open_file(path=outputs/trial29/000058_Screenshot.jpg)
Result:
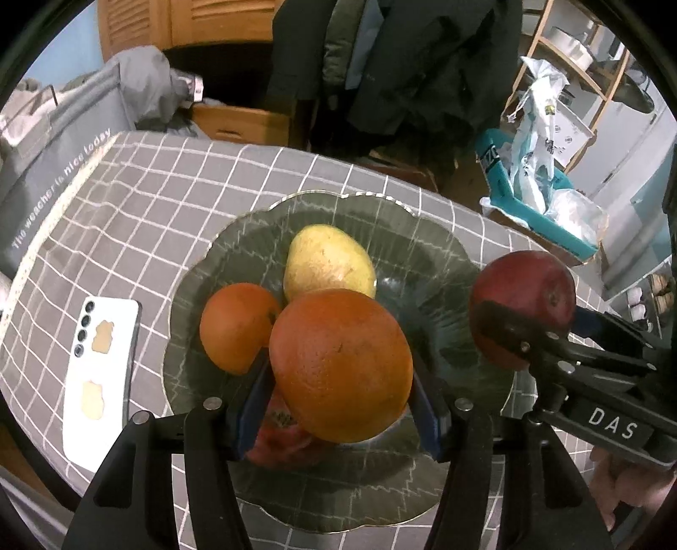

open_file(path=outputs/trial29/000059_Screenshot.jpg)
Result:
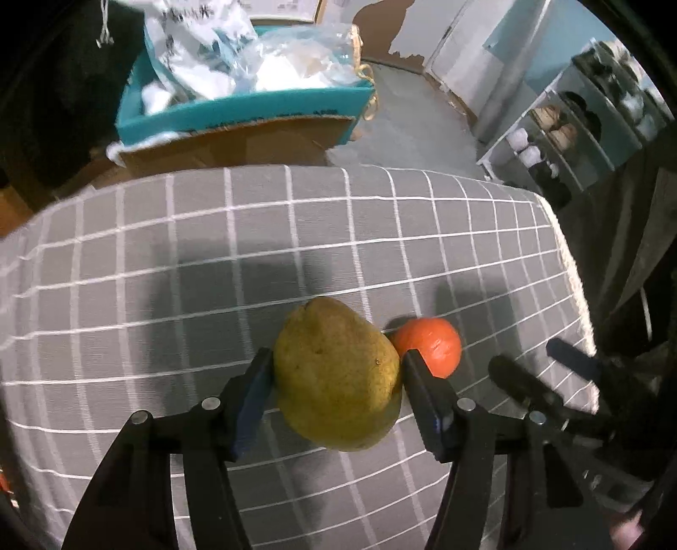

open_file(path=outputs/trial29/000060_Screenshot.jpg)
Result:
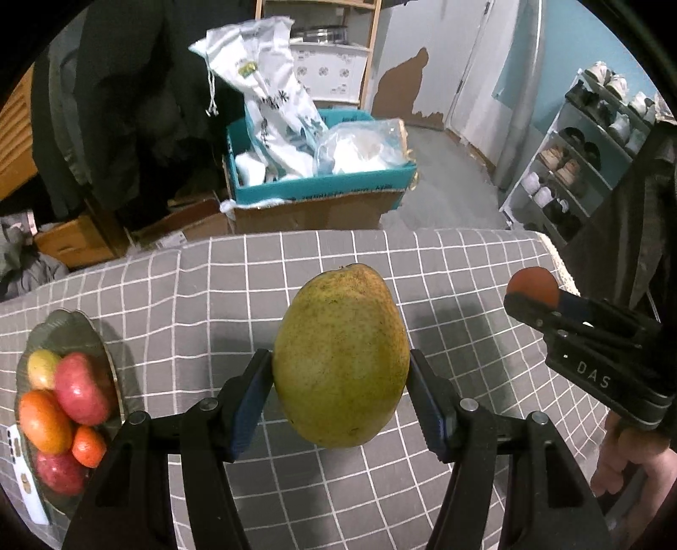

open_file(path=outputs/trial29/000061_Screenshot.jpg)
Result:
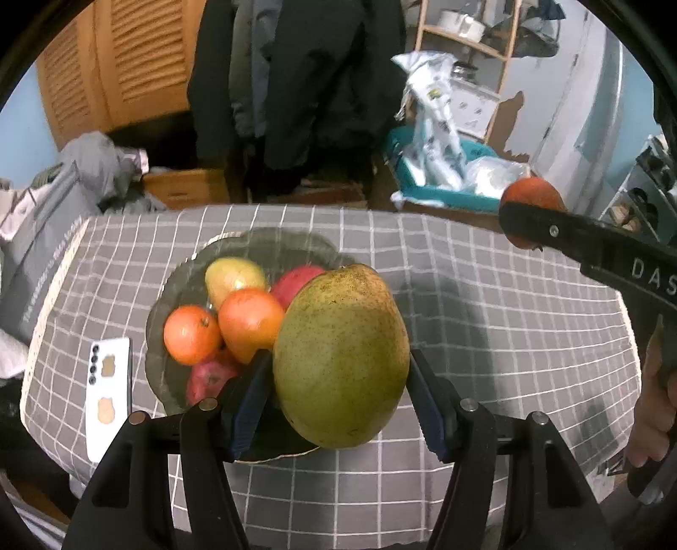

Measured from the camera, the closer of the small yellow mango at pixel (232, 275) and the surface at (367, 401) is the surface at (367, 401).
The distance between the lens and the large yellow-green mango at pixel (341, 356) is 8.6 cm.
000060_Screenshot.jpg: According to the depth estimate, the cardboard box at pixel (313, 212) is 46.1 cm from the camera.
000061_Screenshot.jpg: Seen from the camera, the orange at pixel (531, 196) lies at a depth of 10.3 cm.
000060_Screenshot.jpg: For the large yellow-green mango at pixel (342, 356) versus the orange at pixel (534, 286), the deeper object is the orange.
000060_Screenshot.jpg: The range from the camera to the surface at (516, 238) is 34.8 cm.
